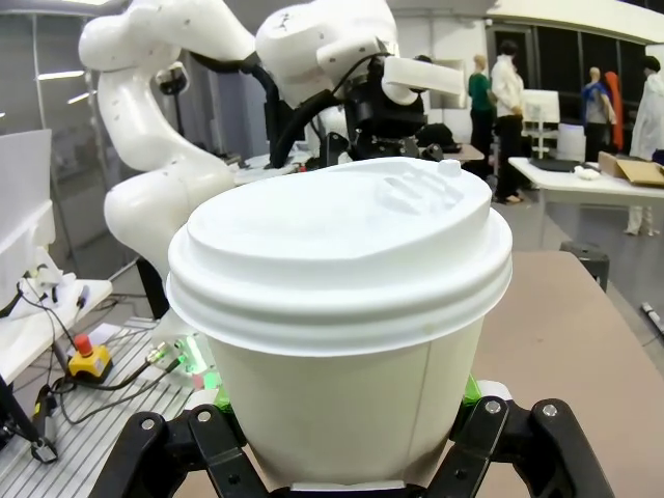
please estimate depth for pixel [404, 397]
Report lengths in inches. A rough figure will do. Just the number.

3

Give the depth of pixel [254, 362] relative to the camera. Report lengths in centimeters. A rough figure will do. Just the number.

7

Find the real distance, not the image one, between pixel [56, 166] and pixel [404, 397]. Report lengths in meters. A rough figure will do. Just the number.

3.99

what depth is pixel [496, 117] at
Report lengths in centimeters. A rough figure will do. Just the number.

371

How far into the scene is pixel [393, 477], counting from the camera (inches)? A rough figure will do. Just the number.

4

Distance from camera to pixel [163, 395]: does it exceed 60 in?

nope

